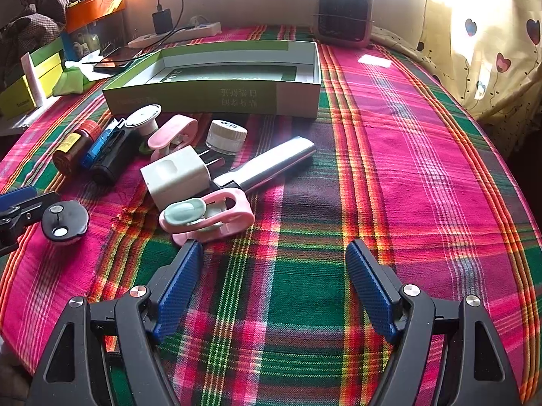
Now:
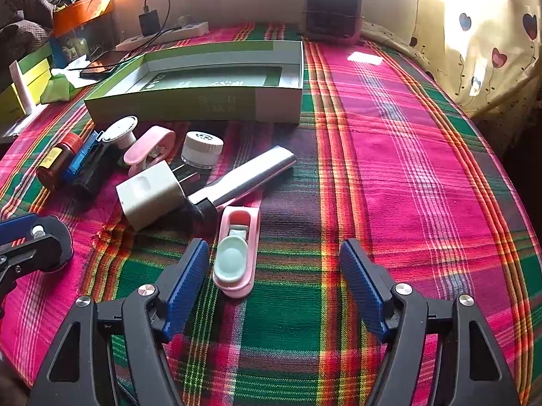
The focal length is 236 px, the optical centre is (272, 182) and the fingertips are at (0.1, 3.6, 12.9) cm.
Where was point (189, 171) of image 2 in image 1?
[214, 156]
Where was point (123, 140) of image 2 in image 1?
[145, 126]
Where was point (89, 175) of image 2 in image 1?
[110, 159]
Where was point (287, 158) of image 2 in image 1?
[308, 147]
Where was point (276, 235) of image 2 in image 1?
[300, 216]
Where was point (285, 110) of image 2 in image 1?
[304, 104]
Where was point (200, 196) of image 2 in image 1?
[226, 179]
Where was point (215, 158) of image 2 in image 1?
[239, 145]
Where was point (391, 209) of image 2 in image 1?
[405, 196]
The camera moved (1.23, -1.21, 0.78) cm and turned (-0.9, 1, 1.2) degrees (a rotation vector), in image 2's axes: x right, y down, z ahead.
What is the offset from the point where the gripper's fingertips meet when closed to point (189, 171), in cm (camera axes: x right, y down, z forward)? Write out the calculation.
Same point in image 1: (214, 156)
Lens distortion: too large to triangulate
Depth ≈ 15.1 cm
Right of the camera ≈ -5.5 cm
Down from the camera ≈ -0.8 cm
Offset = (right, down, depth) − fingertips = (-5.5, -0.8, 15.1) − (0.1, 3.6, 12.9) = (-5.6, -4.4, 2.2) cm
Between the fingers? no
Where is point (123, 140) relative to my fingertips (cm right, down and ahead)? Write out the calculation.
Same point in image 1: (145, 126)
Lens distortion: too large to triangulate
Depth ≈ 15.6 cm
Right of the camera ≈ -11.7 cm
Down from the camera ≈ -3.4 cm
Offset = (right, down, depth) − fingertips = (-11.7, -3.4, 15.6) − (0.1, 3.6, 12.9) = (-11.8, -7.0, 2.7) cm
Between the fingers? no
